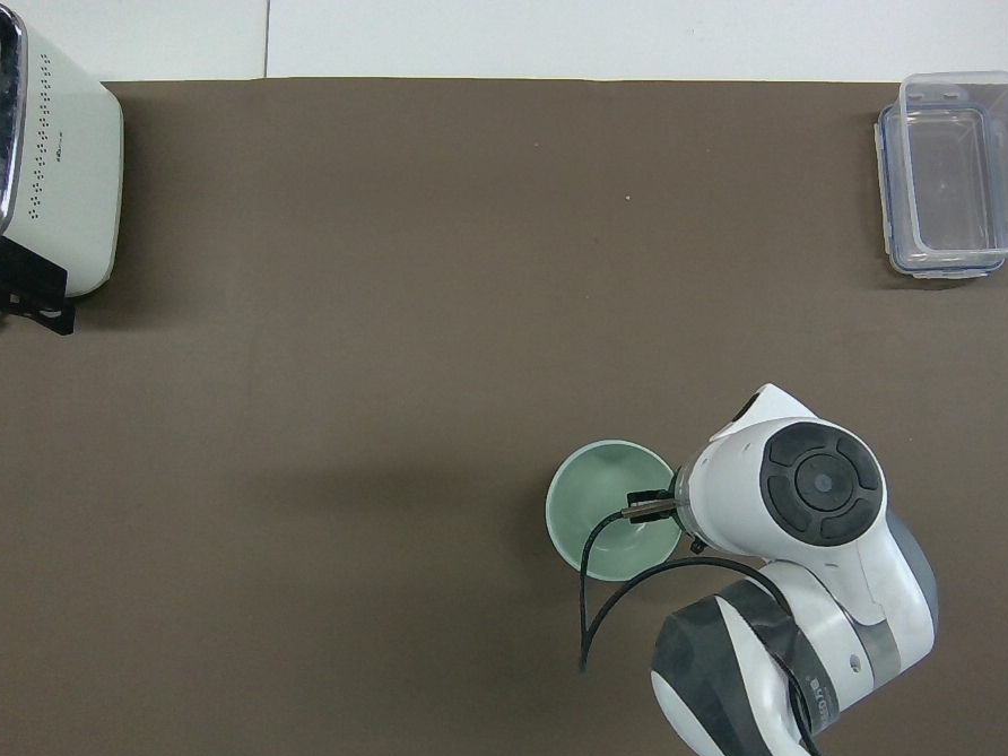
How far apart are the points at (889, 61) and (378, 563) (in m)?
0.82
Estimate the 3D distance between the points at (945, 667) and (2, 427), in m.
1.06
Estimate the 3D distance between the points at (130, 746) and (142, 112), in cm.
70.3
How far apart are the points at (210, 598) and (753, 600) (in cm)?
63.5
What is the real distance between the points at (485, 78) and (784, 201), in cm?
37.4
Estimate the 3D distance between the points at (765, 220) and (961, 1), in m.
0.36
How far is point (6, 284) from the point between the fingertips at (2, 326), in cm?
11.1
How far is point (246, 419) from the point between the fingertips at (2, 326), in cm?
32.5
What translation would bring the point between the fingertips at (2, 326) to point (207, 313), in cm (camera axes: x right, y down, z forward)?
-2.5, -4.9, 33.8
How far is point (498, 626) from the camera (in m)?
0.84
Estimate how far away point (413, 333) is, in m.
0.87
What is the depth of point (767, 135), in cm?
89.1
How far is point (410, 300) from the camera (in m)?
0.88
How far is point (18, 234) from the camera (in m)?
0.73
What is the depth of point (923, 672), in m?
0.82
